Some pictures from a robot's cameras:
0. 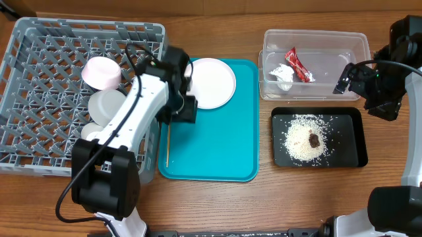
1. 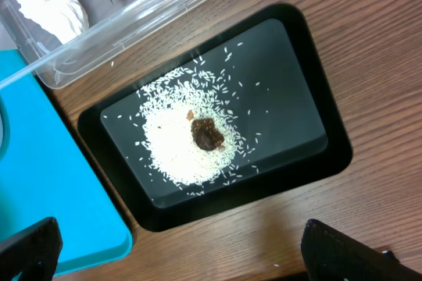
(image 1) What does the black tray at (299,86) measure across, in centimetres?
Something like 20.0 cm.
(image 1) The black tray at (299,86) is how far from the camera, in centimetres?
Around 28.1 cm.
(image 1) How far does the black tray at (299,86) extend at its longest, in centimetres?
It's about 28.5 cm long.
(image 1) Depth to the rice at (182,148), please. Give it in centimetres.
Roughly 33.2 cm.
